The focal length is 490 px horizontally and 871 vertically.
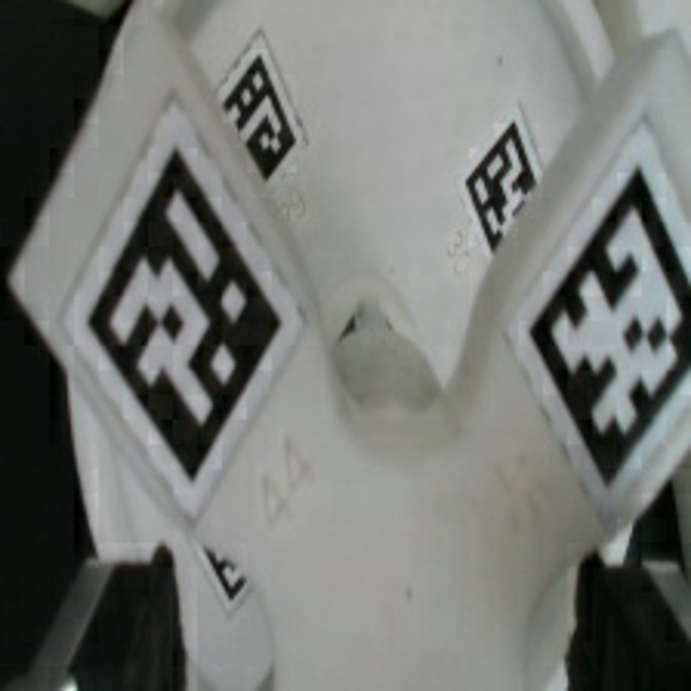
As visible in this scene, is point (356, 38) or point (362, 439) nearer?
point (362, 439)

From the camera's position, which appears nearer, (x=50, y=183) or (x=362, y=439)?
(x=362, y=439)

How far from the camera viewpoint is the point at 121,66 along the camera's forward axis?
6.8 centimetres

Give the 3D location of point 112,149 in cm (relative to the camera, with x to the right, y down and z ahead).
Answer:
(-3.3, -1.5, 6.8)

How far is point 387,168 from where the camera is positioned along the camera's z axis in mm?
174

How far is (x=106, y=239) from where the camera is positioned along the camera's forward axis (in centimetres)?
7.0

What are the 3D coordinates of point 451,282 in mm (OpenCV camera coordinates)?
(37, -12, 179)

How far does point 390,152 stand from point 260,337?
111 mm

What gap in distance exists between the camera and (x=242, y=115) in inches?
6.72

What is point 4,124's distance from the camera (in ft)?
0.554

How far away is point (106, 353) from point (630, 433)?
3.11 inches

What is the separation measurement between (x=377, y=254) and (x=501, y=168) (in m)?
0.047

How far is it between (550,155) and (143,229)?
0.480 ft

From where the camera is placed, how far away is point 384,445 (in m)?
0.076

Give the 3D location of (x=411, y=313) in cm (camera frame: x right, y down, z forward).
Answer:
(2.3, -0.6, 18.0)

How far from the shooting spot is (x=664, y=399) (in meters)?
0.073

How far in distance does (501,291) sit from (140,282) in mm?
53

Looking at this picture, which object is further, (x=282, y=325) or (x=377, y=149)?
(x=377, y=149)

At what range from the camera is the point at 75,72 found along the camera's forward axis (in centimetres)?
16.7

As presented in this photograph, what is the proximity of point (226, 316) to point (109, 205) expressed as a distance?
0.018 meters

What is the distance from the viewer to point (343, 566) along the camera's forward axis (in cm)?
7.8
